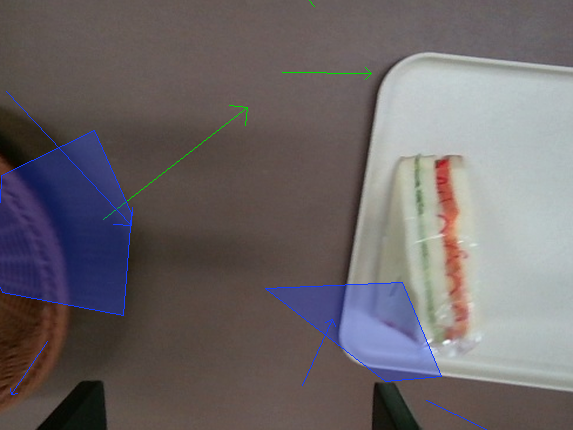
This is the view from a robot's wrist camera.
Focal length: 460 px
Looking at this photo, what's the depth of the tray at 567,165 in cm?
About 35.5 centimeters
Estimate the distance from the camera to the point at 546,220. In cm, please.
About 36.8 centimeters
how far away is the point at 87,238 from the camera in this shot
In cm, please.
About 39.7 centimeters
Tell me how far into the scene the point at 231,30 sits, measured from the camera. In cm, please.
About 34.5 centimeters
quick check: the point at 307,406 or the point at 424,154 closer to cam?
The point at 424,154
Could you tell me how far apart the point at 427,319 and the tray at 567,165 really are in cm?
About 17.6 centimeters
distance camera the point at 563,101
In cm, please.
About 34.3 centimeters
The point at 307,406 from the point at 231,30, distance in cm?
About 34.1 centimeters
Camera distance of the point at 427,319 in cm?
About 29.0 centimeters
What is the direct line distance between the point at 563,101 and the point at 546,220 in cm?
About 9.1 centimeters
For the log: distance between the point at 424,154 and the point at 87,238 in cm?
About 29.4 centimeters
